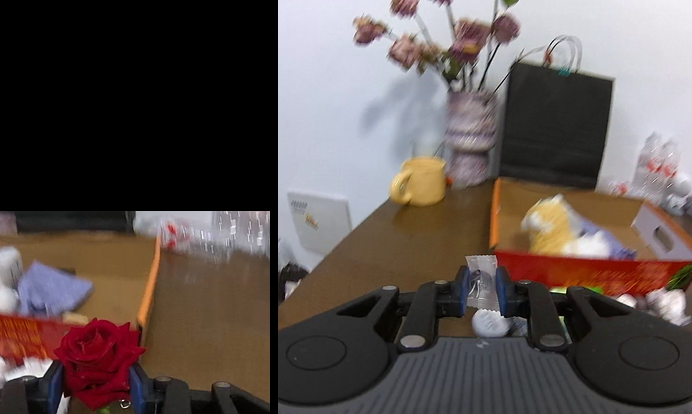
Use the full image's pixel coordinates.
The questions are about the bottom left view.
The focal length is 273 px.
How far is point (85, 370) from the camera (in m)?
0.131
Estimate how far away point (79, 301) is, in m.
0.368
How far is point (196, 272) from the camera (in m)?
0.449
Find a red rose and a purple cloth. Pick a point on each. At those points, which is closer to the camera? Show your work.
Red rose: pixel (99, 353), depth ~ 13.3 cm
Purple cloth: pixel (51, 287), depth ~ 37.8 cm
Depths: 13.3 < 37.8
Closer: red rose
